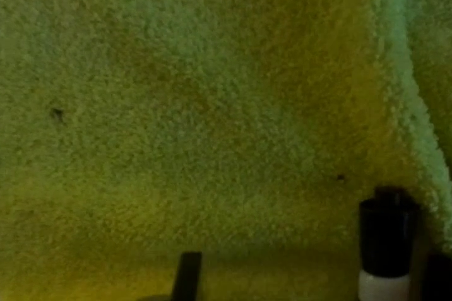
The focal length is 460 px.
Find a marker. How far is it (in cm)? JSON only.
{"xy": [388, 212], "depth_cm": 15.1}
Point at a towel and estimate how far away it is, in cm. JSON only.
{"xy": [124, 122], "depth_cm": 17.6}
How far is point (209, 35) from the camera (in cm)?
16.1
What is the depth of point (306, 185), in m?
0.170
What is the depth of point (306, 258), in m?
0.176
